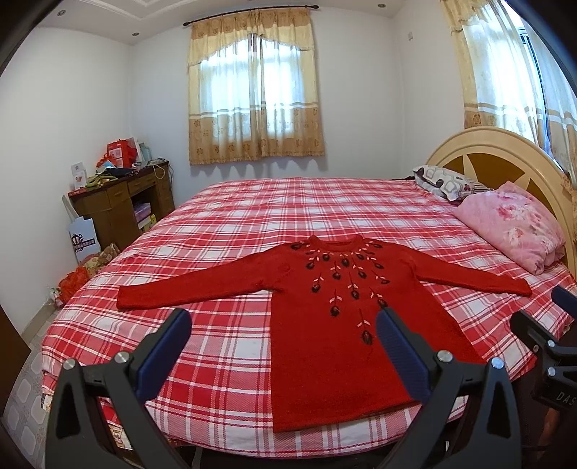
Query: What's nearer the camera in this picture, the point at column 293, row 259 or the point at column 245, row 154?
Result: the point at column 293, row 259
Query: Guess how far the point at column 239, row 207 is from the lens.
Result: 99.4 cm
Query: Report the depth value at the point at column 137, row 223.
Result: 175.6 cm
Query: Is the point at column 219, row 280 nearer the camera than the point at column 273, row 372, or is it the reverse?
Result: the point at column 273, row 372
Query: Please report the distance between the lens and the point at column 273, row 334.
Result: 36.1 cm
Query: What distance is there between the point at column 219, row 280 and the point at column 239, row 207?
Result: 55.6 cm
